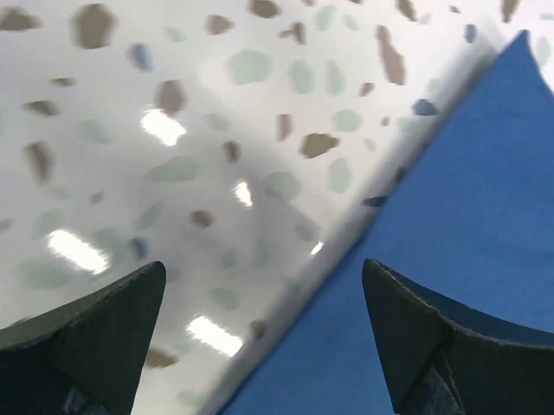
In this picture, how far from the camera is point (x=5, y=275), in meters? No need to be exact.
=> 0.14 meters
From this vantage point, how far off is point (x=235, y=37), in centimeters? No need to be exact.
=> 15 centimeters
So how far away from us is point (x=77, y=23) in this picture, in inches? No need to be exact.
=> 5 inches
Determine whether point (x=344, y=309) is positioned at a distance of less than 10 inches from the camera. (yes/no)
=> yes
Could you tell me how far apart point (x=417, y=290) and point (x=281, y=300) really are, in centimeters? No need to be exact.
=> 9 centimeters
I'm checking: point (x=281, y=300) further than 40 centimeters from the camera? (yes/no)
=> no
